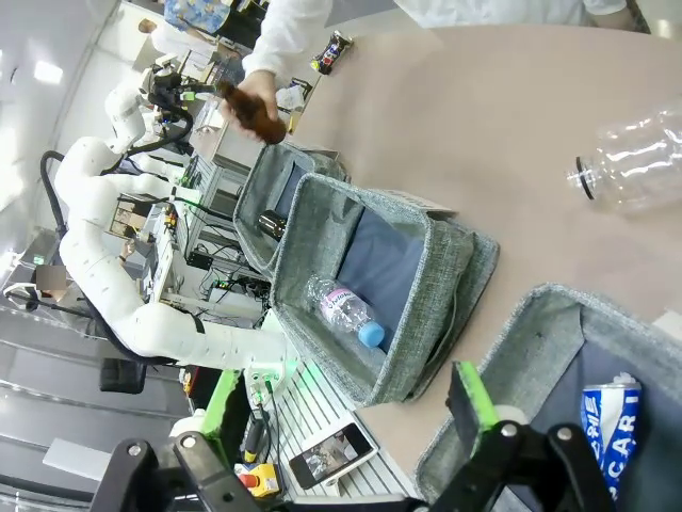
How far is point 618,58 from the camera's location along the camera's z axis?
1.006 ft

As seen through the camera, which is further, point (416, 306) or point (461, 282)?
point (461, 282)

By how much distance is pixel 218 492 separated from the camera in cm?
8.1

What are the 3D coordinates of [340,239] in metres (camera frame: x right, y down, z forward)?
(-0.002, -0.039, 0.610)

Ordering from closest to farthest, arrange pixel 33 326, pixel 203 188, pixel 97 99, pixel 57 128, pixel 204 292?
pixel 203 188 → pixel 204 292 → pixel 33 326 → pixel 57 128 → pixel 97 99

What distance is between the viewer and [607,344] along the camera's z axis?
27.1 centimetres

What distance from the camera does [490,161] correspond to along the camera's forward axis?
438 mm

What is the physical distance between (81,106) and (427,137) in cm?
500.0

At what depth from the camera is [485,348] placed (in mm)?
385

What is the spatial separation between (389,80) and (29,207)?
4800 millimetres

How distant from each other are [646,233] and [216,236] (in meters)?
2.496

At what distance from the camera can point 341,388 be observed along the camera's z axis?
1.399 ft

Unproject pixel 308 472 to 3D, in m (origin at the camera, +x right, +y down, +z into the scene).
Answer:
(-0.060, 0.377, 0.625)

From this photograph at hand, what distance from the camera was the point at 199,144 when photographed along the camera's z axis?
223.1 centimetres

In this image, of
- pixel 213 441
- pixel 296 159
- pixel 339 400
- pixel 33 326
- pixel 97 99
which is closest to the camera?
pixel 213 441

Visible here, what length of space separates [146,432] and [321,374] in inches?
126.44

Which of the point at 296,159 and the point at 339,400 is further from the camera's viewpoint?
the point at 296,159

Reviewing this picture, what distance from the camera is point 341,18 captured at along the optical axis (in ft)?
10.631

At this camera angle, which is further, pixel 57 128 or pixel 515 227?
pixel 57 128

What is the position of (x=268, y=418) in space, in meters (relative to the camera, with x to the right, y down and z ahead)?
(-0.192, 0.404, 0.936)

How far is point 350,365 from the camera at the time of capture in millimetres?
477

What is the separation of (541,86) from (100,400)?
399.4 cm

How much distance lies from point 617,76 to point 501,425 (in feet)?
1.369
